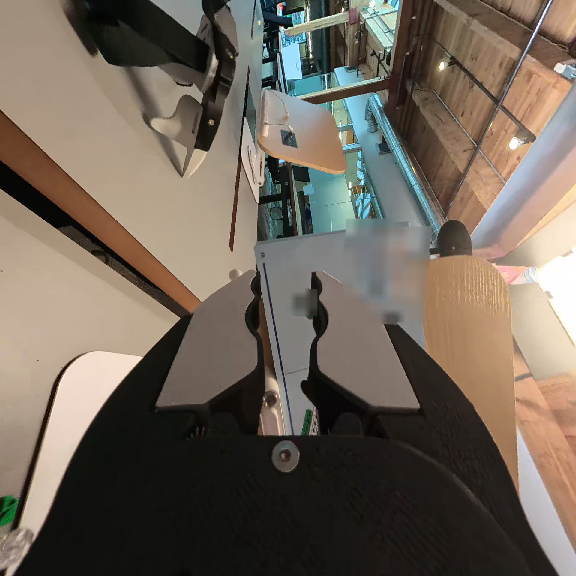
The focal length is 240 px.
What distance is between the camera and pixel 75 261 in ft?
0.697

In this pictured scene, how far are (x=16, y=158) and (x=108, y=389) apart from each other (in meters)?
0.191

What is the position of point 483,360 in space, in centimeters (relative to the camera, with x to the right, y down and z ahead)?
(17.3, 6.4, 21.4)

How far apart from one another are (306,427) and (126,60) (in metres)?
0.329

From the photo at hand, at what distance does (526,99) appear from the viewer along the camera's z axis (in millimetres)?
2667

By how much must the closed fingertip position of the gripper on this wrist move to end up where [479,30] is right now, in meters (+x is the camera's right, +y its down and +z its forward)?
(2.301, -3.084, 2.753)

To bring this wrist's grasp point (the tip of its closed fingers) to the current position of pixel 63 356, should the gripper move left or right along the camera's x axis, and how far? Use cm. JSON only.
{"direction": "left", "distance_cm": 17.9}

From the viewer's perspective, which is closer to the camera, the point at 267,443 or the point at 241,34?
the point at 267,443

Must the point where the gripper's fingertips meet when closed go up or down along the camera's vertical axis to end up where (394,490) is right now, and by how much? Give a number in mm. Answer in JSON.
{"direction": "down", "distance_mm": 45}

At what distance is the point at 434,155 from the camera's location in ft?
15.233

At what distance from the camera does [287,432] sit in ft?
0.586

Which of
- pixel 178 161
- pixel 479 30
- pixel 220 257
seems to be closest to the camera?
pixel 178 161

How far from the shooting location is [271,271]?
0.177 metres

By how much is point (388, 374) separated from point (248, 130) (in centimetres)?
87.0

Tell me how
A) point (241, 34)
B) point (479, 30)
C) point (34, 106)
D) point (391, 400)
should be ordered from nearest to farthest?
point (391, 400), point (34, 106), point (241, 34), point (479, 30)

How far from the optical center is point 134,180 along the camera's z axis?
0.229 m

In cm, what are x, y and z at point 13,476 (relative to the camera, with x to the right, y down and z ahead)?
(-17.7, 12.2, 15.6)

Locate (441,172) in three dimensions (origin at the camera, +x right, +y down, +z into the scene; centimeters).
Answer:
(286.6, -215.9, 452.3)

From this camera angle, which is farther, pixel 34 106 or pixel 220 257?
pixel 220 257

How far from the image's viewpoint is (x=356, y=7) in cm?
498.5

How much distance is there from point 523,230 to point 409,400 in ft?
10.104

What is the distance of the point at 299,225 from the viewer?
2.480 meters

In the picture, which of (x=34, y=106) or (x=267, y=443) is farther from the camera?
(x=34, y=106)

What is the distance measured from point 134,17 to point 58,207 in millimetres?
161

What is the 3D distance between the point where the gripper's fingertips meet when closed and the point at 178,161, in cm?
27.1

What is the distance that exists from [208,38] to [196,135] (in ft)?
0.269

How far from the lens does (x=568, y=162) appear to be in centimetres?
171.7
